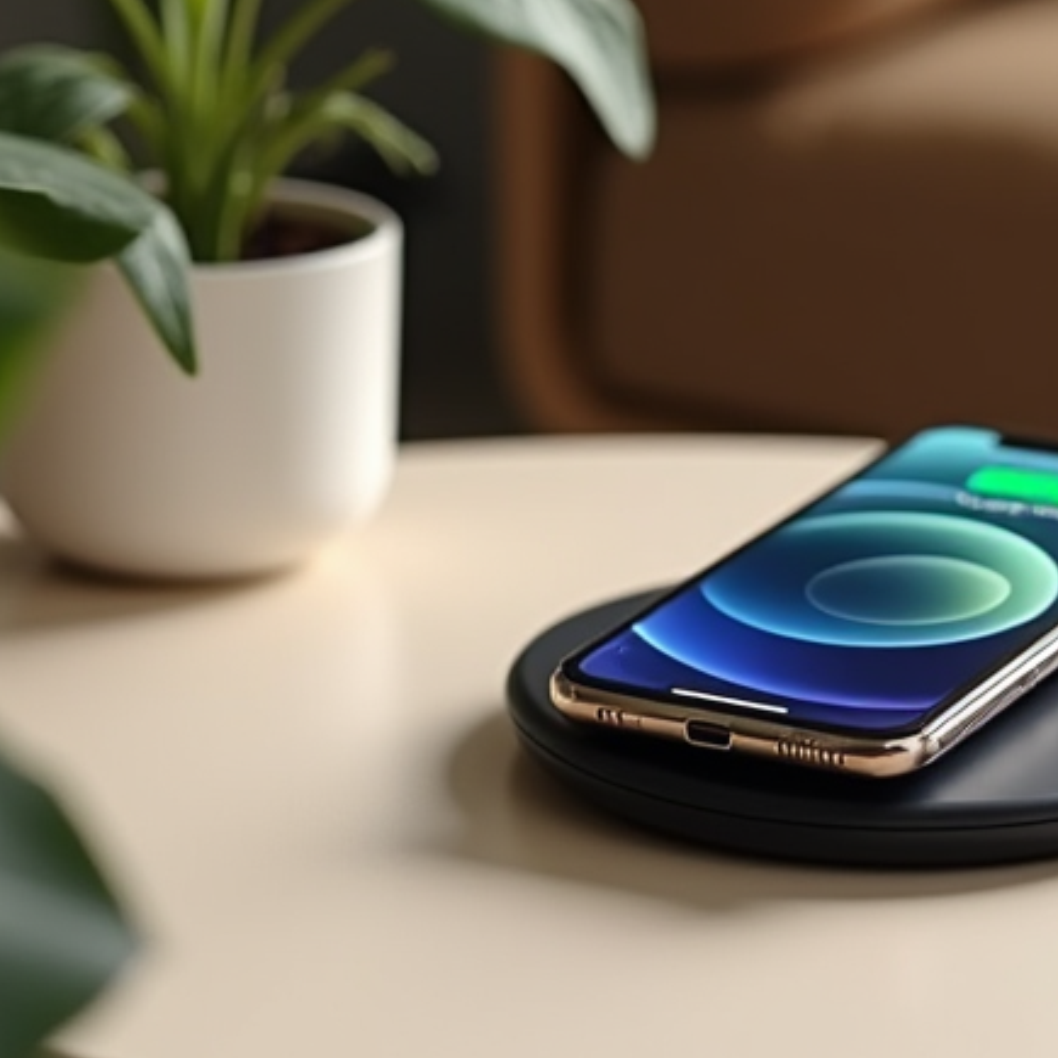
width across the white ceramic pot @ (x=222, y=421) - 9 centimetres.
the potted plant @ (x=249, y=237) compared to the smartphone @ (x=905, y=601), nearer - The smartphone.
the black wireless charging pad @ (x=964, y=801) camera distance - 93 centimetres.
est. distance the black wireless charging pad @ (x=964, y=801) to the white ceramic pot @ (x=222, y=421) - 22 centimetres.
